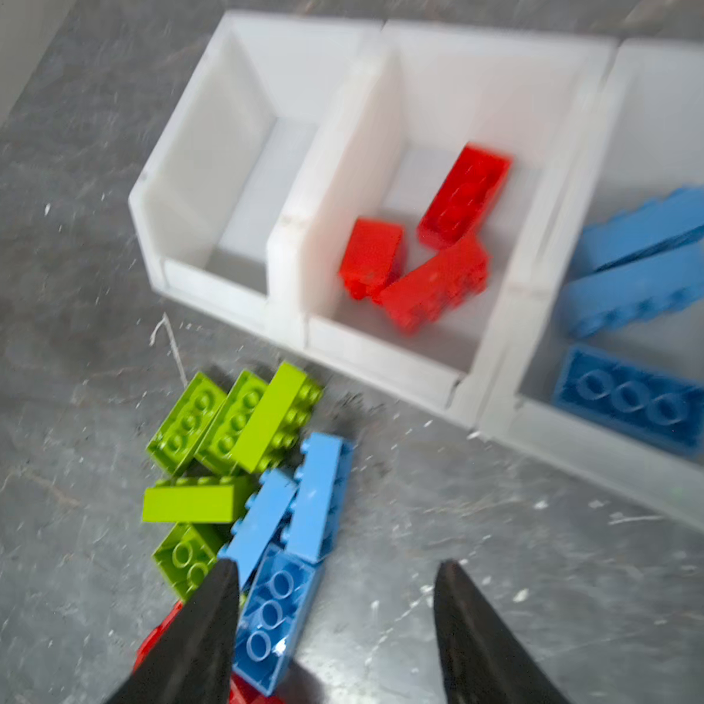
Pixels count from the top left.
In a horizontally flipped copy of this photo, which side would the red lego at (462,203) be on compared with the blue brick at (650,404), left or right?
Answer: Right.
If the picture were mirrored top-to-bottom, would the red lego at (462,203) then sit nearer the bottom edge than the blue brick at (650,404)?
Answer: Yes.
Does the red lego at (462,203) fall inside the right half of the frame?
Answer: Yes.
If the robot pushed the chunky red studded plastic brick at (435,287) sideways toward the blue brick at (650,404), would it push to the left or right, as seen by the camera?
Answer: Right.
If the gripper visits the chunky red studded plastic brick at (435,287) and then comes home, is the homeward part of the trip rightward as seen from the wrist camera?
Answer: No.
